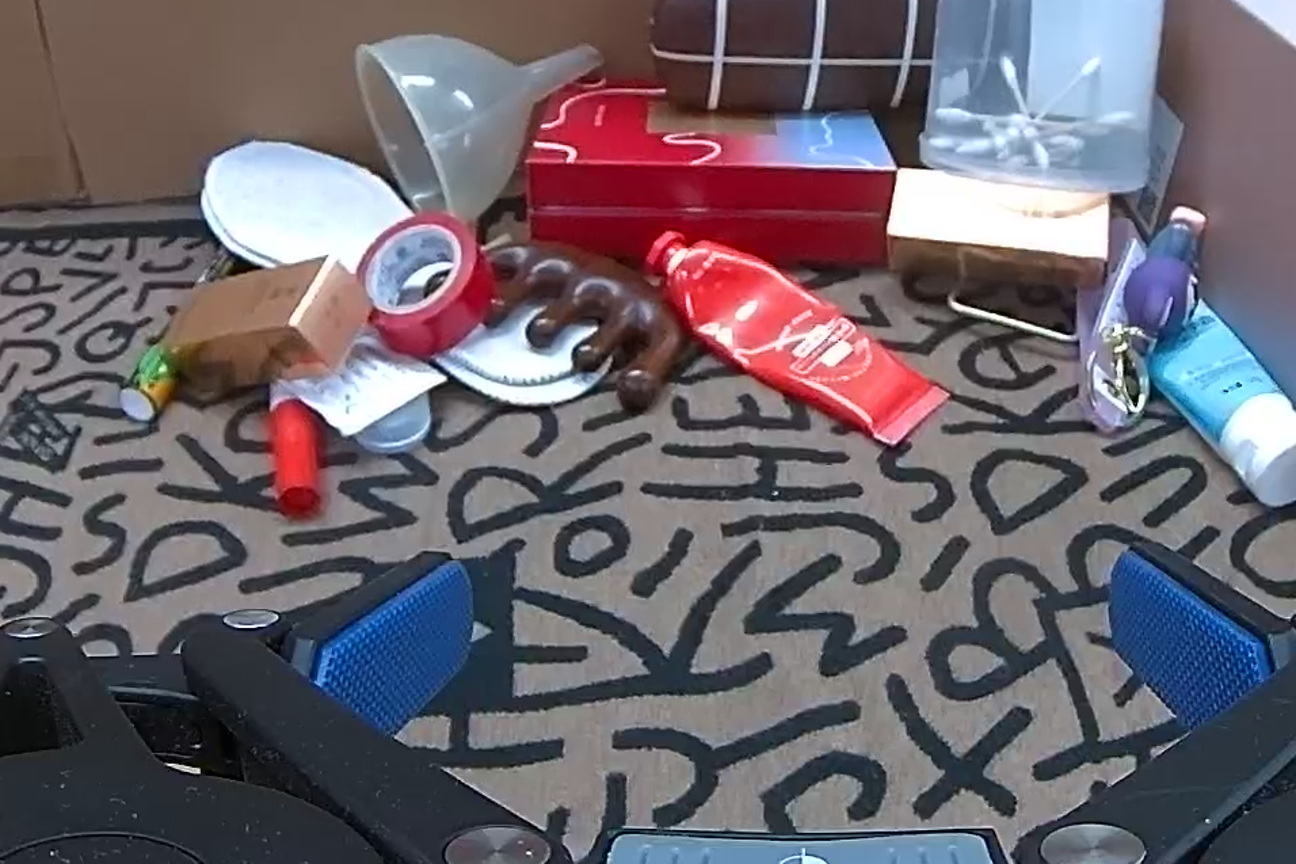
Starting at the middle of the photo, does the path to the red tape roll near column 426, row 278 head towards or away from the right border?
Away from.

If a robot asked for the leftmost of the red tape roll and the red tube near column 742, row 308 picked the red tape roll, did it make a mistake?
No.

